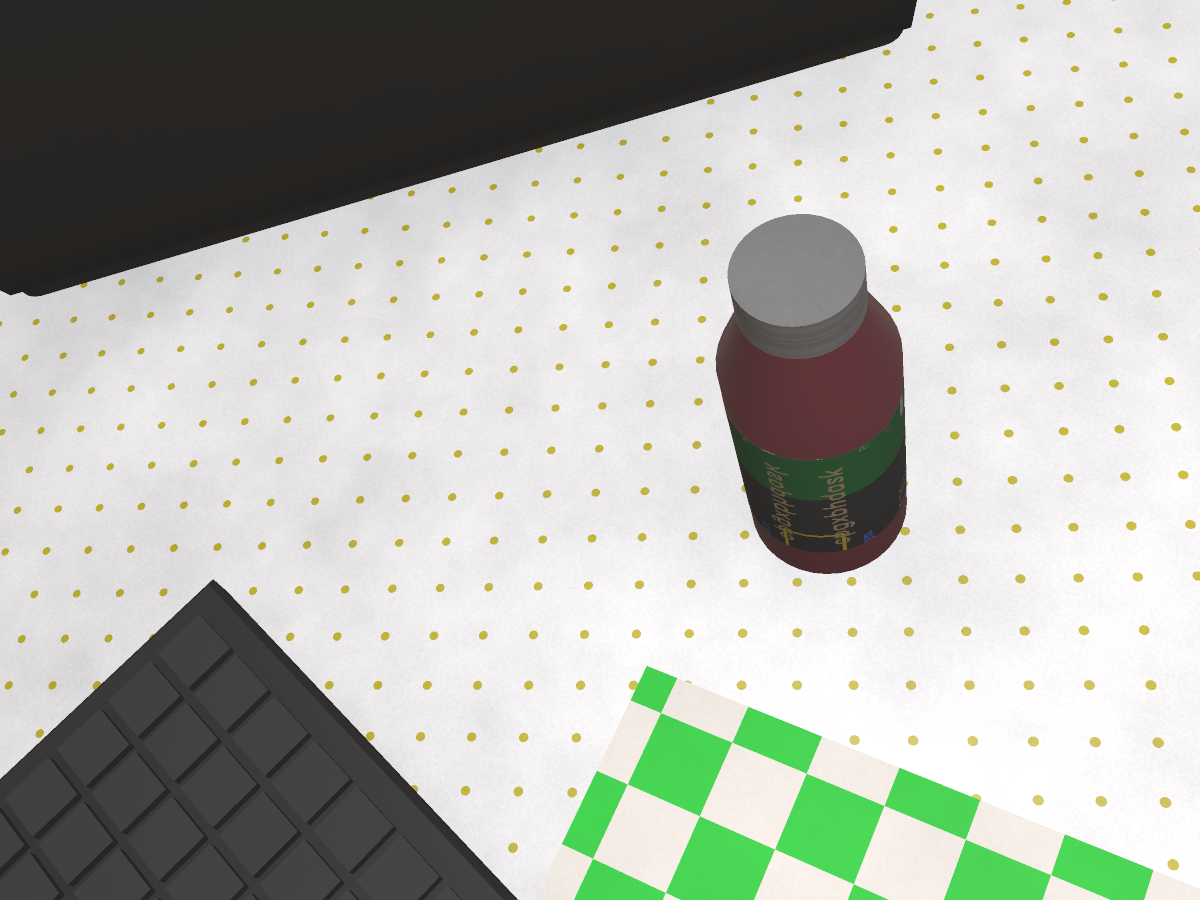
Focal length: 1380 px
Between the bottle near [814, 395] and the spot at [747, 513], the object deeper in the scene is the spot at [747, 513].
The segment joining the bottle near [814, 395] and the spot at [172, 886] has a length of 21.4 centimetres.
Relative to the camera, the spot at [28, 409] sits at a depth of 48.0 centimetres.
